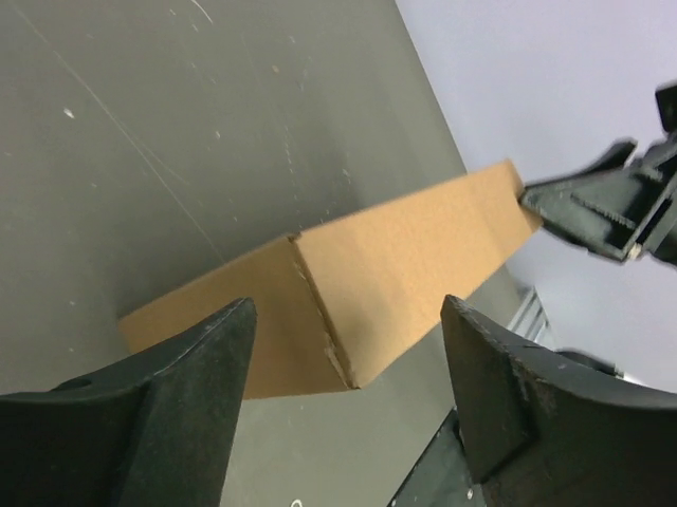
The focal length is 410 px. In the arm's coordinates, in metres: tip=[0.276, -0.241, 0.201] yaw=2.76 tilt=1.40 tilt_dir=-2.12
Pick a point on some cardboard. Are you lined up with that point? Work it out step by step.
Cardboard: at (349, 290)
Going straight down, the gripper lands at: (339, 309)
Offset right in the image ~ 0.004 m
Offset up in the image ~ 0.008 m
Image right, in the arm's axes = (cos(yaw), sin(yaw)) = (cos(2.76), sin(2.76)) = (-0.928, 0.372)
Image up, in the arm's axes = (-sin(yaw), cos(yaw)) = (-0.372, -0.928)
Move = offset right * image right + offset up * image up = 0.004 * (-0.928, 0.372) + 0.008 * (-0.372, -0.928) = (-0.007, -0.006) m
Target = tip + move = (0.276, -0.241) + (-0.007, -0.006) = (0.269, -0.247) m
Distance to move = sqrt((-0.007)**2 + (-0.006)**2) = 0.009 m
Lined up (within 0.02 m)? 0.009 < 0.02, so yes
